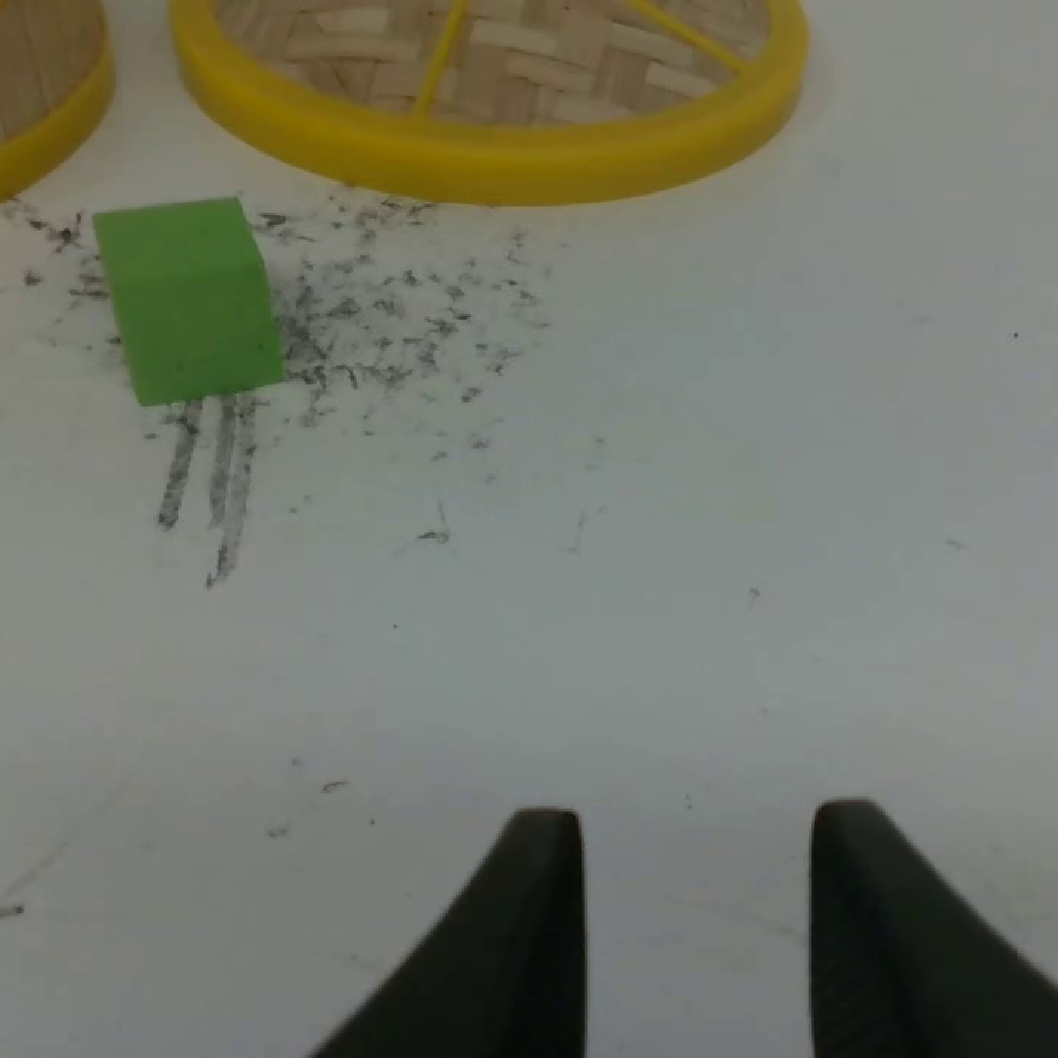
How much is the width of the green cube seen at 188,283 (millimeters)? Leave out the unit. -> 35
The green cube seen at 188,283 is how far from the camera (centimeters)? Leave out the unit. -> 31.2
